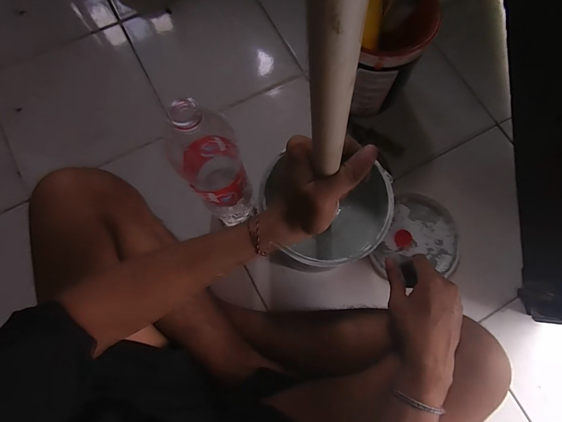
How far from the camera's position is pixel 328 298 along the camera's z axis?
56.4 cm

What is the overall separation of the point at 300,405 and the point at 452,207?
45.4 cm

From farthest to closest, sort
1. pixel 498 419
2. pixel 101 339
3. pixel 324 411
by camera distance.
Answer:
pixel 498 419, pixel 324 411, pixel 101 339

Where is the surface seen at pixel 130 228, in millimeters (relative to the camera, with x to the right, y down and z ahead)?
(-203, 24, 434)

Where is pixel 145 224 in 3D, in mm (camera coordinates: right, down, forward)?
(-190, 20, 452)

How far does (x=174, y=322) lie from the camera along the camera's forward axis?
1.413ft

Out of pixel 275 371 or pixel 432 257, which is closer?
pixel 275 371

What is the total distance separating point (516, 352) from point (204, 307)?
0.530 meters

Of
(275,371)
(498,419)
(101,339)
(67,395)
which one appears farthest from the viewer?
(498,419)

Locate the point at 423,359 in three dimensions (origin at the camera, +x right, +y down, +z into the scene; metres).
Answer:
(0.157, 0.163, 0.335)

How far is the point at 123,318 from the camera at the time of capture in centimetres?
28.9

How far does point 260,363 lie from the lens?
452 mm

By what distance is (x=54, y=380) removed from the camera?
0.831 feet

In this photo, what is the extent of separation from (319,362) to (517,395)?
14.63 inches

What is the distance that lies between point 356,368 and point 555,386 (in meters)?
0.389

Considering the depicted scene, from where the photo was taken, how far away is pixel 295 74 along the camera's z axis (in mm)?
687

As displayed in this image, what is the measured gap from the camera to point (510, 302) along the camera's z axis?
0.560 m

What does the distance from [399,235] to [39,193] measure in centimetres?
55.2

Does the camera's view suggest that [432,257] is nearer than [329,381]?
No

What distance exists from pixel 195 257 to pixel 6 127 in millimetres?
594

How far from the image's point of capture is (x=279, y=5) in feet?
2.452

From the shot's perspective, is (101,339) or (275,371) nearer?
(101,339)

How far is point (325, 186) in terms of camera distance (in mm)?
256
